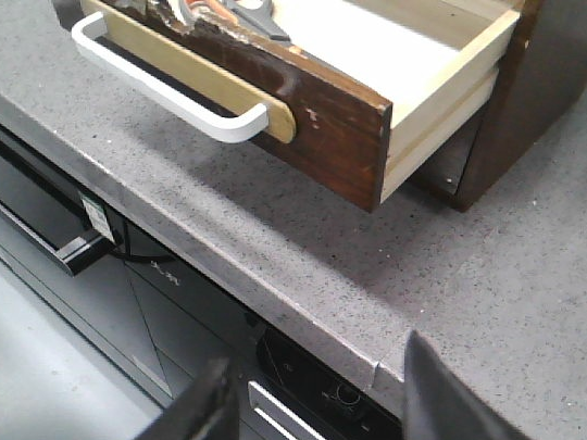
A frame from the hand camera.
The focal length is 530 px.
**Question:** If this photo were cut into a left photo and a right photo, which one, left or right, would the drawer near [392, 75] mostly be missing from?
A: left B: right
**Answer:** A

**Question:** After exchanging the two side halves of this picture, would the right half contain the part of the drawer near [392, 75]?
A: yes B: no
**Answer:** B

